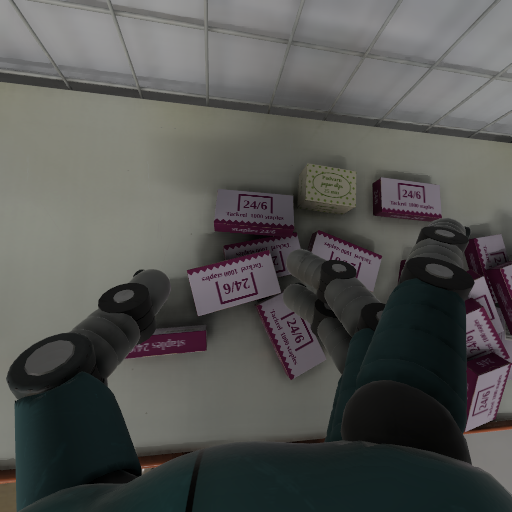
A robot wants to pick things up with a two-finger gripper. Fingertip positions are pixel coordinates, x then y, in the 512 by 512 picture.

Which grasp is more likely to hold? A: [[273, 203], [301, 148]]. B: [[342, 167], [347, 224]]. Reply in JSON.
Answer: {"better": "B", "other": "slips"}

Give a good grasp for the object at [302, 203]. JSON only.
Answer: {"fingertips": [[322, 222], [323, 164]]}

